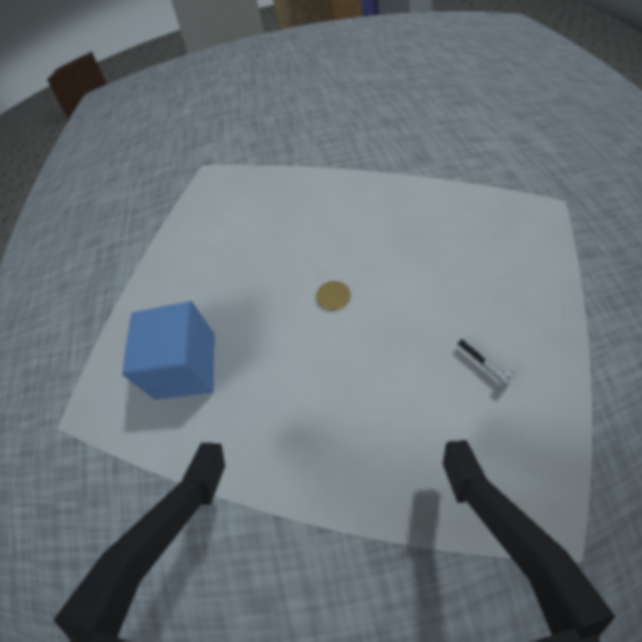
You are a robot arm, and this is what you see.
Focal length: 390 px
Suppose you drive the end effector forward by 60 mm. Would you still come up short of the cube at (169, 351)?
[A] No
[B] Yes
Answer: A
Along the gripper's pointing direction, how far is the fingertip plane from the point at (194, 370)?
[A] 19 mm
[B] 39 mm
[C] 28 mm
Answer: B
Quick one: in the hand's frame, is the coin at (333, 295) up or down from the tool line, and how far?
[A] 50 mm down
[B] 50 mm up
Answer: B
